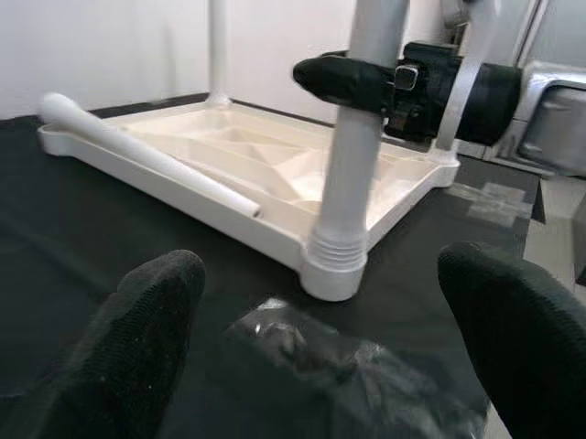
the surface at (x=235, y=347) to the surface at (x=565, y=418) dist:
24.9 centimeters.
the surface at (x=108, y=318) to the surface at (x=408, y=93) dist:
22.5 centimeters.
the surface at (x=24, y=223) to the surface at (x=163, y=404) dist:
41.0 centimeters.
depth at the surface at (x=565, y=418):
6.1 centimeters.
